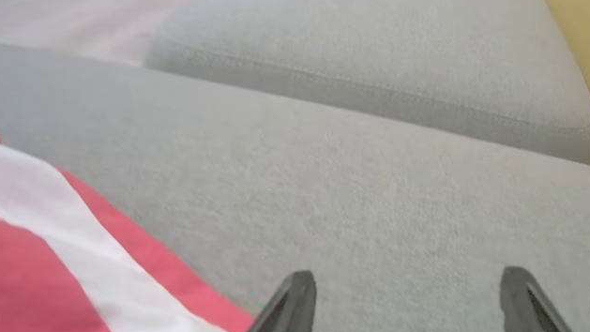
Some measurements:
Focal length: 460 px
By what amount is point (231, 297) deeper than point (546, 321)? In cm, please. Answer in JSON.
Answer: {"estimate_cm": 12.2}
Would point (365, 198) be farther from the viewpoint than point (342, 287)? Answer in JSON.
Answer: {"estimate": true}
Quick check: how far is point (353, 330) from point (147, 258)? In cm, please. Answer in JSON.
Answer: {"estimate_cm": 8.8}
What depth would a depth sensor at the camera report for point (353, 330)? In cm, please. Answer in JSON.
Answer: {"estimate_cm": 18.9}
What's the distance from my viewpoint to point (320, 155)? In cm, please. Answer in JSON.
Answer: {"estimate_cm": 30.5}
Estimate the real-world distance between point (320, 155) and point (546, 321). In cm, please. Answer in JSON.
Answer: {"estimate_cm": 23.0}
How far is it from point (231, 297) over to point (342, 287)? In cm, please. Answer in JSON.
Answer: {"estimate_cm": 4.9}
